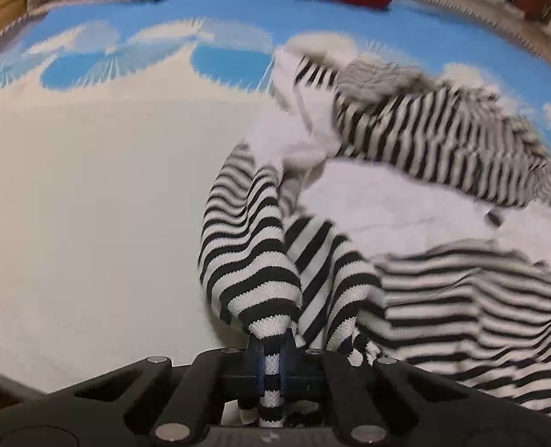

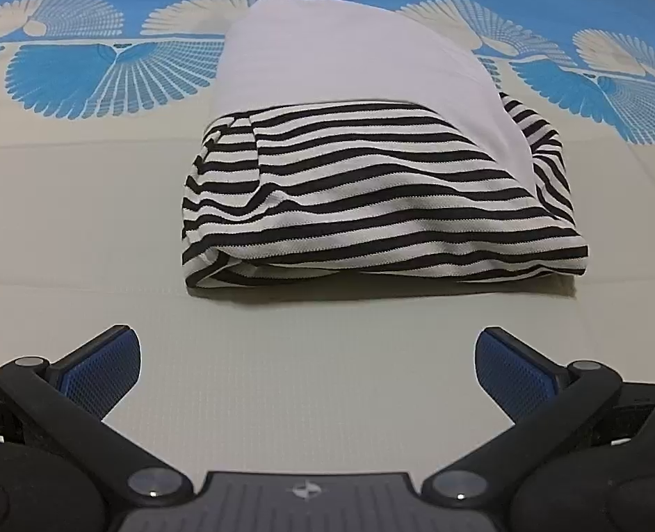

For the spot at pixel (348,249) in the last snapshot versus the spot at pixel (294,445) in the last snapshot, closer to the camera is the spot at pixel (294,445) in the last snapshot.
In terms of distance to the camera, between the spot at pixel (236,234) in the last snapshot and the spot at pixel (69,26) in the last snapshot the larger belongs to the spot at pixel (69,26) in the last snapshot.
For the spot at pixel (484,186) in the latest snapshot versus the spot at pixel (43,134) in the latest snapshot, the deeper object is the spot at pixel (43,134) in the latest snapshot.
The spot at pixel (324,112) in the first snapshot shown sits 37.9 cm from the camera.
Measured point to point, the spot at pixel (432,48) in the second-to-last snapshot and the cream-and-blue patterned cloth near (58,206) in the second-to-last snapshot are 77.6 cm apart.
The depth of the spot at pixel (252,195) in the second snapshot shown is 30.9 cm.
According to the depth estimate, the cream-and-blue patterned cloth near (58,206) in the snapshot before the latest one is 26.8 cm from the camera.
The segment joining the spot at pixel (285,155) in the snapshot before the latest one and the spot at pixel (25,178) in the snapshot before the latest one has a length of 28.3 cm.
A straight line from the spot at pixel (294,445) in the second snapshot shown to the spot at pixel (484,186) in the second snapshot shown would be 20.6 cm long.
